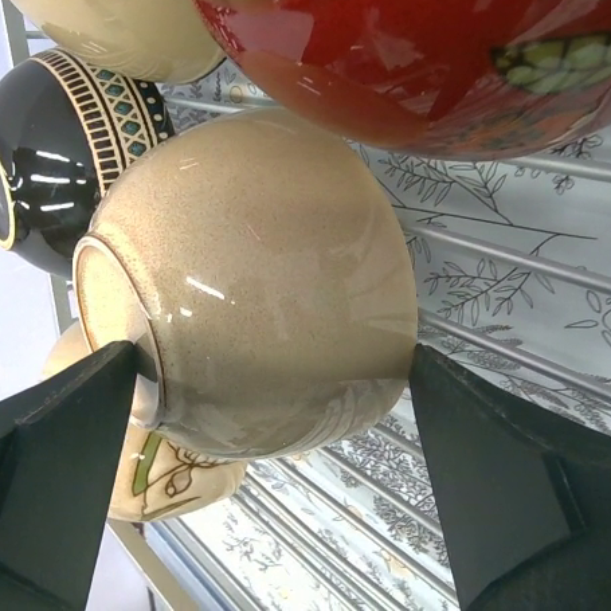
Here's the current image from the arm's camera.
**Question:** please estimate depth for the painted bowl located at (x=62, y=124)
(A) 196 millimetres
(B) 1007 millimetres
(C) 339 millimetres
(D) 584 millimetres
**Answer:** A

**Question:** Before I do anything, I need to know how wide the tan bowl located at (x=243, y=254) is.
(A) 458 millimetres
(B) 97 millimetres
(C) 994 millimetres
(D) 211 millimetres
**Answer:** B

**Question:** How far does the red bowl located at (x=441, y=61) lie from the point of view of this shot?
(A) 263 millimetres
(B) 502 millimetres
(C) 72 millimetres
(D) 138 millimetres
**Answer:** C

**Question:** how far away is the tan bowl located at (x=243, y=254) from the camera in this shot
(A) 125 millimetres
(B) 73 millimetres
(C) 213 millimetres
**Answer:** A

